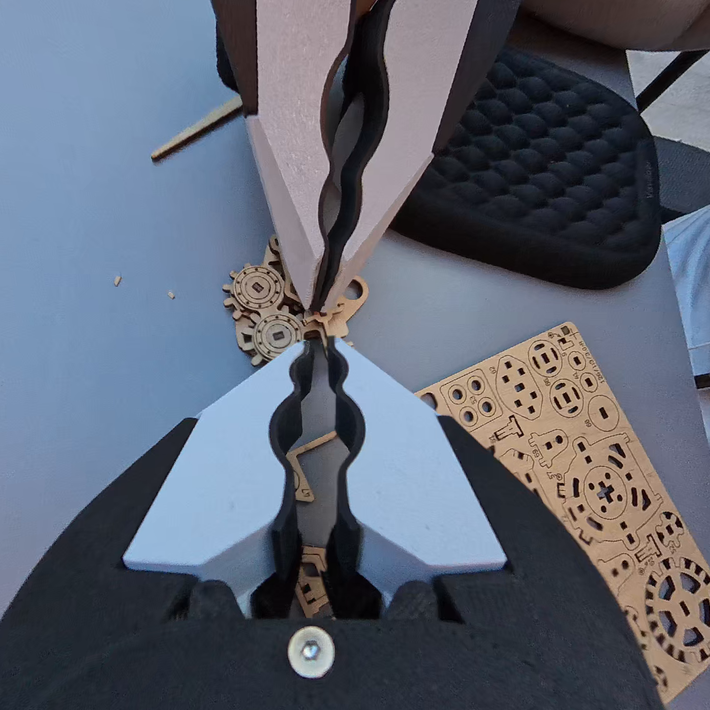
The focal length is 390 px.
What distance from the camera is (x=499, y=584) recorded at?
6.1 cm

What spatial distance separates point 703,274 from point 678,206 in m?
0.251

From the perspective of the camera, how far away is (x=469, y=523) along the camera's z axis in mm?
71

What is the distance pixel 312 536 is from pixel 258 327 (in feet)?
0.281

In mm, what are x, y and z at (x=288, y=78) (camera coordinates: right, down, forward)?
(-19, -76, 113)

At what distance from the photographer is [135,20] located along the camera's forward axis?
7.51 inches

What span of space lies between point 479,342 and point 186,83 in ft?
0.614

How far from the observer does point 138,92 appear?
0.181 metres

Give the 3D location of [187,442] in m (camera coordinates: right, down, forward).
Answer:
(-0.038, 0.020, 0.084)

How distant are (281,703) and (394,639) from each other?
16 millimetres

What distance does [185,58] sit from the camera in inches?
7.61

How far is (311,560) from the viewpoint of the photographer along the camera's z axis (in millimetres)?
146

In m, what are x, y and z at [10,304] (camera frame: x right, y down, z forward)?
(-0.132, -0.019, 0.140)

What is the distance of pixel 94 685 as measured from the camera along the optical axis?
1.67 inches

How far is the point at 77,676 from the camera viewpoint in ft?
0.141

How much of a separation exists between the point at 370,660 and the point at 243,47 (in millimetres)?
136

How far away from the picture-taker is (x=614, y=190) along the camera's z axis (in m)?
0.228
